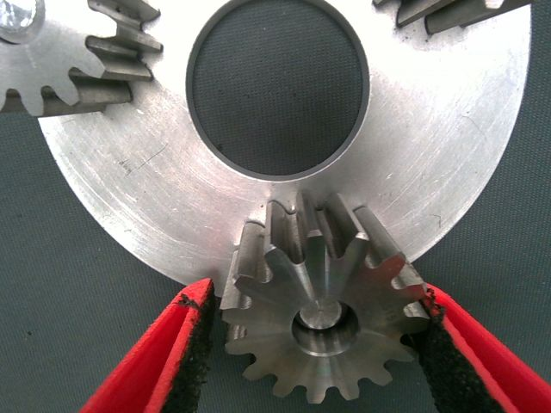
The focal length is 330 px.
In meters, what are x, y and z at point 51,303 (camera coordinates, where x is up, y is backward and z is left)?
(-0.036, -0.116, 0.081)

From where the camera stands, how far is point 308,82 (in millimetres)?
90

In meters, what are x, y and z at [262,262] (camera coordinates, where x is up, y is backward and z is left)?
(-0.015, -0.080, 0.005)

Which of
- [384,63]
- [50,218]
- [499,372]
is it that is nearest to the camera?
[499,372]

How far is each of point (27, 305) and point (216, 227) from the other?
0.079m

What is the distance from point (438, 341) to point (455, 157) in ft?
0.161

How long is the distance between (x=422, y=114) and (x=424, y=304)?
0.162 feet

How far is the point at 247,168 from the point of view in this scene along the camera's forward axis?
0.097m

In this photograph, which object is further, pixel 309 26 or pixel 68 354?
pixel 68 354

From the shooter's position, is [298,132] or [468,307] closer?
[298,132]

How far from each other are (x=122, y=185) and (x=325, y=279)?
63mm

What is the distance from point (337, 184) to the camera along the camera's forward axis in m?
0.096

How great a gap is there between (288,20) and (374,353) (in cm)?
8.7

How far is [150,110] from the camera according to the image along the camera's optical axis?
0.087m

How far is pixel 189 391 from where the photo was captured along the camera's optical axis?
2.82 inches

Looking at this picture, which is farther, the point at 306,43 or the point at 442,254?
the point at 442,254

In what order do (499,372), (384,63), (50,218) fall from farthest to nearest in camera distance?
(50,218), (384,63), (499,372)

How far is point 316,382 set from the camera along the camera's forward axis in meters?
0.084

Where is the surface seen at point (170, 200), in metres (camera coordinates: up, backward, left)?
(0.001, -0.095, 0.032)

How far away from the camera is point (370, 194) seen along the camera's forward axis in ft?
0.317

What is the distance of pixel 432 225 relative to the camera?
3.90 inches

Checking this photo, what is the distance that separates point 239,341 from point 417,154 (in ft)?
0.225

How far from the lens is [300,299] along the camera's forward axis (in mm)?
76
